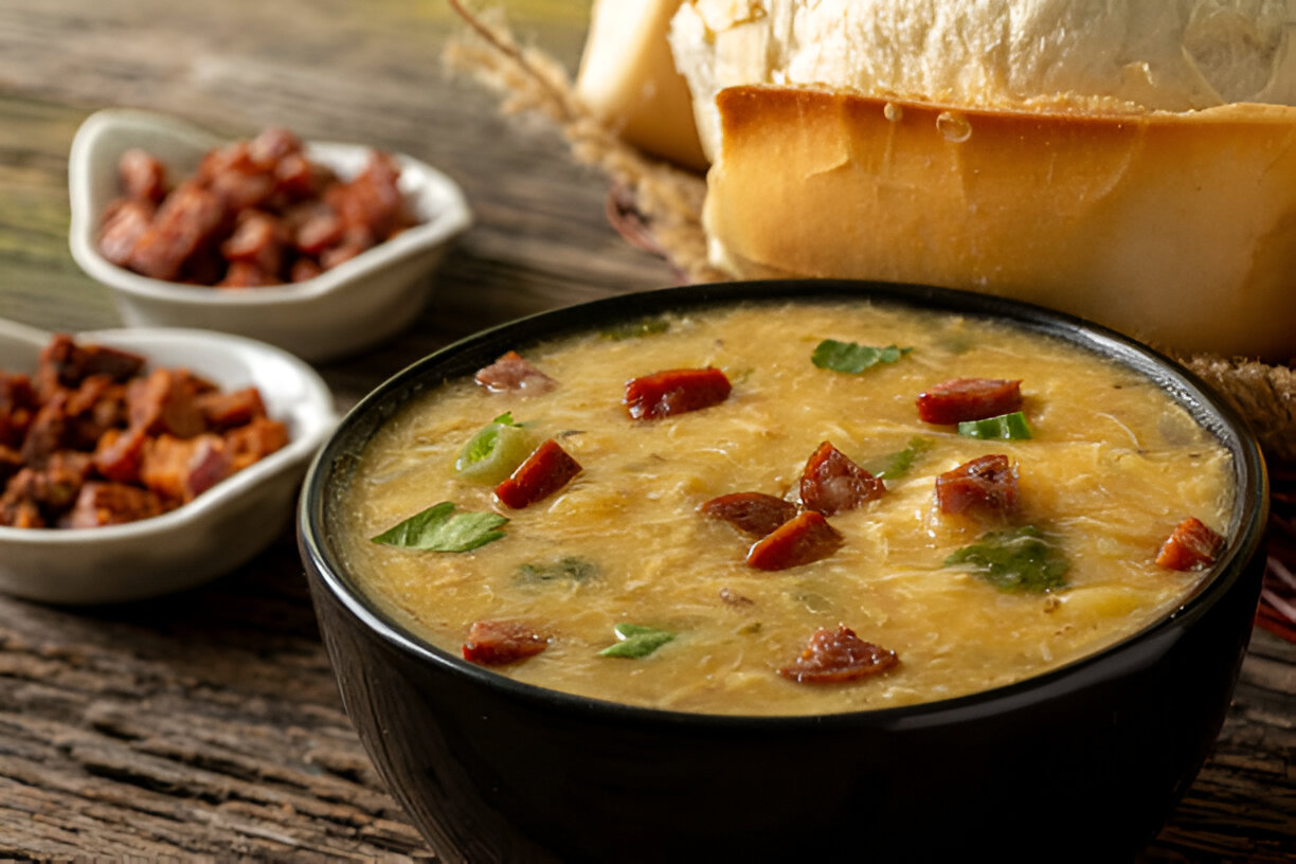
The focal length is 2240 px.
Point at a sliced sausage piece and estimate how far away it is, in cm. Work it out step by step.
Pixel: (838, 659)
Edge pixels: (779, 670), (895, 651)
Span in the image = √((895 - 779)² + (670 - 651)²) = 118 px
Real span ≈ 1.5 cm
Distance from the camera = focal length × real span / span in the image = 2240 × 1.5 / 118 = 28.5 cm
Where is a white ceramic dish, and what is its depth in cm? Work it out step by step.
Pixel: (277, 307)
Edge pixels: (71, 198), (429, 288)
Span in the image = √((429 - 71)² + (288 - 198)²) = 369 px
Real span ≈ 9.0 cm
Distance from the camera = focal length × real span / span in the image = 2240 × 9.0 / 369 = 54.6 cm
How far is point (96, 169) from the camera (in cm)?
59.5
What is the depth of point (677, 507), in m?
0.330
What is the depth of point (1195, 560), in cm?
30.5
